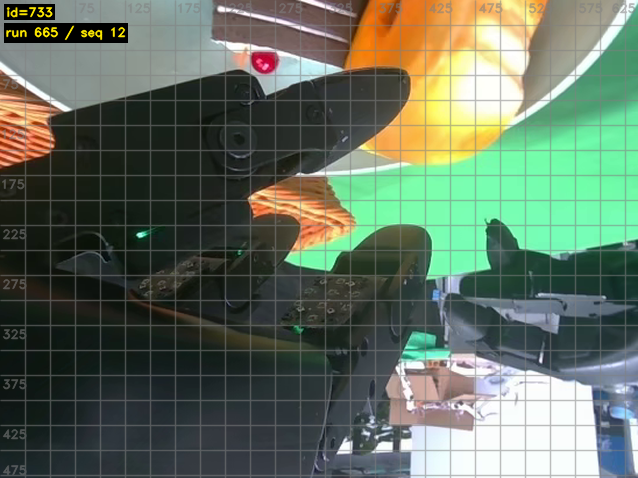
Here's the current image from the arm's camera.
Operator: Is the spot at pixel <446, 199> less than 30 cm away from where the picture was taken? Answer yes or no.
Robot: No.
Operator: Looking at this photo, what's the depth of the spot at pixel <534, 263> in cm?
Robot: 27.1
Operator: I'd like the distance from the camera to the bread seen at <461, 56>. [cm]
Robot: 15.4
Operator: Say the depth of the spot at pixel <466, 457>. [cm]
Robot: 222.5
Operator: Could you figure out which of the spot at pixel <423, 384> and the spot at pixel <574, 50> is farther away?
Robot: spot at pixel <423, 384>
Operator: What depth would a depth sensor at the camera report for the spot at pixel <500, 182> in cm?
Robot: 43.2
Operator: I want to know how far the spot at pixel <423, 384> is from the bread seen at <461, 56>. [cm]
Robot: 219.6
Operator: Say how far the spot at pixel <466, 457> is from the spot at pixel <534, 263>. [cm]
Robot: 231.6
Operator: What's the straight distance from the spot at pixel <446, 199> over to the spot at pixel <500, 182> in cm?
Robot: 6.3
